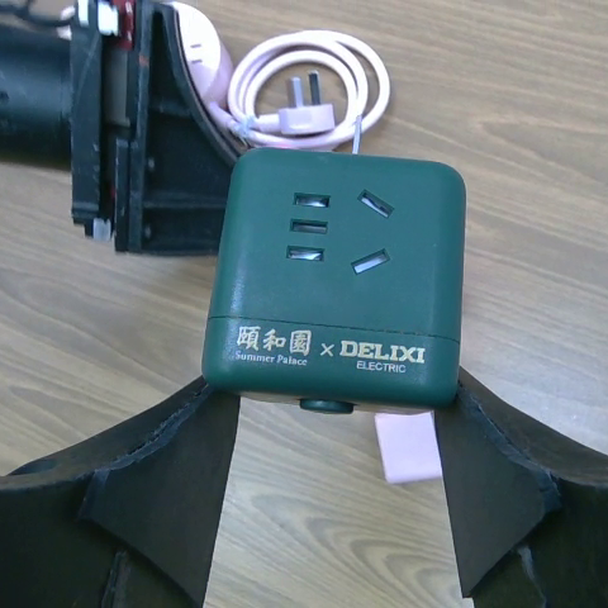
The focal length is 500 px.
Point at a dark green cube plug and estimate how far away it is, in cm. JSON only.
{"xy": [336, 310], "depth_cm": 10.9}
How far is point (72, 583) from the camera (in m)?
0.064
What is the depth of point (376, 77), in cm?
35.4
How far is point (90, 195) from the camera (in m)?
0.199
